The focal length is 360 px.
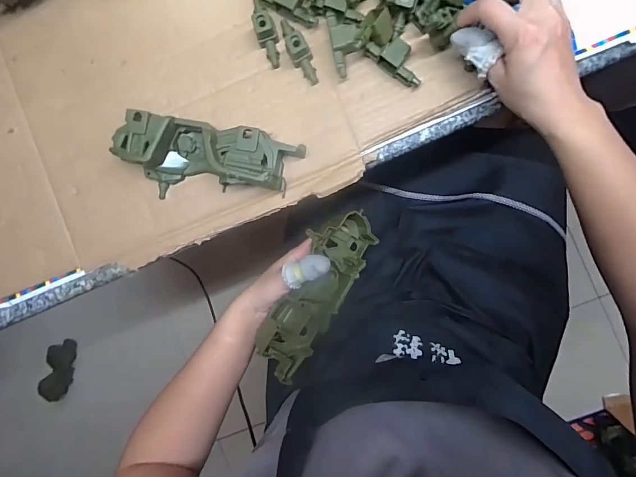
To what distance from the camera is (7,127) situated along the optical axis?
1.292 ft

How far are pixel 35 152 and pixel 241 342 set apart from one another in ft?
1.003

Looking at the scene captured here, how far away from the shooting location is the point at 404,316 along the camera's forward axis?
1.441 feet

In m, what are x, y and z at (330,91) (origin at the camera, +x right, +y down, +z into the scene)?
(0.013, -0.146, 0.360)

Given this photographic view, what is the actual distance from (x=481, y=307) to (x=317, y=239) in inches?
9.72

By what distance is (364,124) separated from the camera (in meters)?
0.357

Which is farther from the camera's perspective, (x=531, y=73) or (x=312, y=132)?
(x=312, y=132)

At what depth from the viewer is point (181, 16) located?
37.5cm

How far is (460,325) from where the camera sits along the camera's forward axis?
1.428 feet

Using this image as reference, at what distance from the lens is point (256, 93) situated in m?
0.363

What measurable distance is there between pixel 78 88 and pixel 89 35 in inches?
2.31

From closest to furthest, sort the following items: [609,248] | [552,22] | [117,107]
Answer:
[552,22] < [609,248] < [117,107]

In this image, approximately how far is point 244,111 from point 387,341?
0.294 metres

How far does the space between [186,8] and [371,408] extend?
16.70 inches

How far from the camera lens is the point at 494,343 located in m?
0.425

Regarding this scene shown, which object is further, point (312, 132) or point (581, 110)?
point (312, 132)

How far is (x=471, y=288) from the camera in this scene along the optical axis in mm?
475

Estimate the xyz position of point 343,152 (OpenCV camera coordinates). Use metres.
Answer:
(0.026, -0.085, 0.360)

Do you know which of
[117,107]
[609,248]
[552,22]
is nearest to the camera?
[552,22]

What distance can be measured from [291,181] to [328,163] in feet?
0.136

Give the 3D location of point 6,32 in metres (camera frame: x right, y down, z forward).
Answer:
(-0.340, -0.225, 0.395)

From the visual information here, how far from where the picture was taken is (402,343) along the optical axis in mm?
409

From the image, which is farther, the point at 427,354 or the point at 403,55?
the point at 427,354
